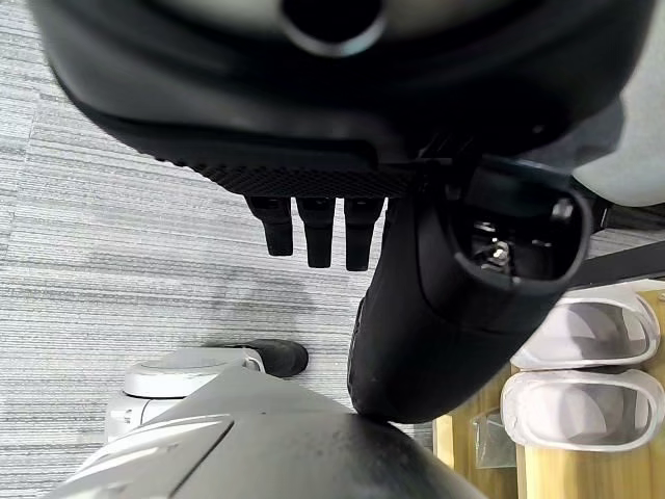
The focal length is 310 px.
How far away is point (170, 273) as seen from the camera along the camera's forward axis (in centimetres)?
51.3

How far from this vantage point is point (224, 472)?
63mm

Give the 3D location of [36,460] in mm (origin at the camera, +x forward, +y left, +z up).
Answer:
(451, 459, -291)

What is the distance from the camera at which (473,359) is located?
5.7 centimetres

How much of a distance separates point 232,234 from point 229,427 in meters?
0.491

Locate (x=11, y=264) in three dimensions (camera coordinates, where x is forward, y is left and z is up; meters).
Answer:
(0.466, 0.506, -0.005)

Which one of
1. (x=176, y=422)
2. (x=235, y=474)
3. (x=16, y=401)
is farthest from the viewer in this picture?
(x=16, y=401)

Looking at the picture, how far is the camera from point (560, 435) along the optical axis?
0.288 meters

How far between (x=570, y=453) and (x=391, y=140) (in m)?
0.426

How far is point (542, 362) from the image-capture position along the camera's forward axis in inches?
12.07

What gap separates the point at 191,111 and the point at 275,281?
20.28 inches

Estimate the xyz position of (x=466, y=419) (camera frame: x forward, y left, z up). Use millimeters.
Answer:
(517, -191, -258)

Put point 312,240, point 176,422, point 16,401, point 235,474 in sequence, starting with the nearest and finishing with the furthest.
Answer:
point 235,474
point 176,422
point 312,240
point 16,401

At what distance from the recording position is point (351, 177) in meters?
0.070

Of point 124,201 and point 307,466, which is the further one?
point 124,201

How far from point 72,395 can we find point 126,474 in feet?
1.865

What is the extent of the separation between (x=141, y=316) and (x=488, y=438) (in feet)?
1.844

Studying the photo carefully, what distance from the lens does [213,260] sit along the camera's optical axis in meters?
0.529

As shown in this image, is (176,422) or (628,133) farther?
(628,133)

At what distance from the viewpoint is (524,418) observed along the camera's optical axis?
0.313 metres

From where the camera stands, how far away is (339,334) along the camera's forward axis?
0.565 metres

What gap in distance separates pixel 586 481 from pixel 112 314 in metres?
0.654
